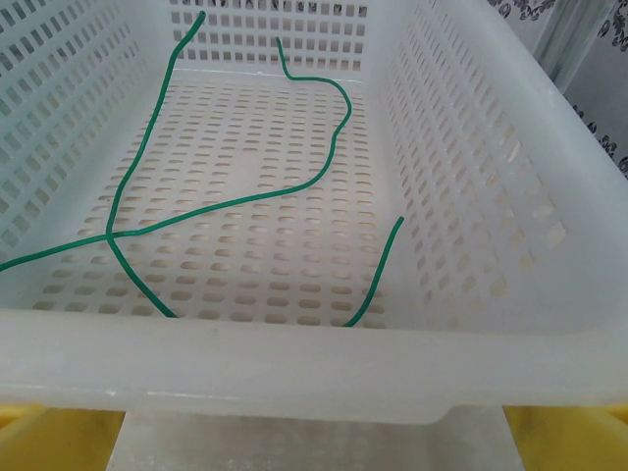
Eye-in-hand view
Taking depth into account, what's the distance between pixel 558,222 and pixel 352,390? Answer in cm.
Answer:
8.3 centimeters
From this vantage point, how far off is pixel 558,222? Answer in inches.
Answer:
4.3 inches
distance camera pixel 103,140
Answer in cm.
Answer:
25.5 centimeters
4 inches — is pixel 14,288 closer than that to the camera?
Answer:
nope
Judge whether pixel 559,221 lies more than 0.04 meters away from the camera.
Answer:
yep
